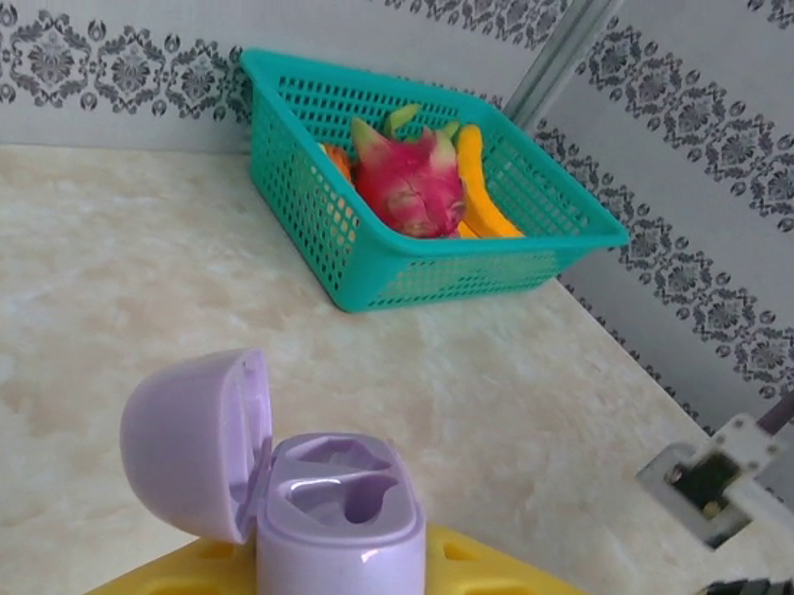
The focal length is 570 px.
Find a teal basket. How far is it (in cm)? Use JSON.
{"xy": [370, 267], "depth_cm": 41.8}
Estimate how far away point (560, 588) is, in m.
0.069
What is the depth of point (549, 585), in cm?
7.0
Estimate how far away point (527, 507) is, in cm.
41.1
